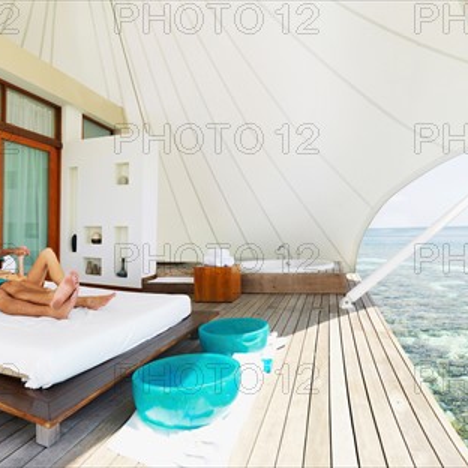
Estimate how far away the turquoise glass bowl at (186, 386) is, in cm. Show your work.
Edges: (132, 390), (239, 390)
True span ≈ 40.4 cm
Apparent span = 239 - 132 = 107 px
Focal length ≈ 390 px
Distance = focal length * true span / apparent span = 390 * 40.4 / 107 = 147.3 cm
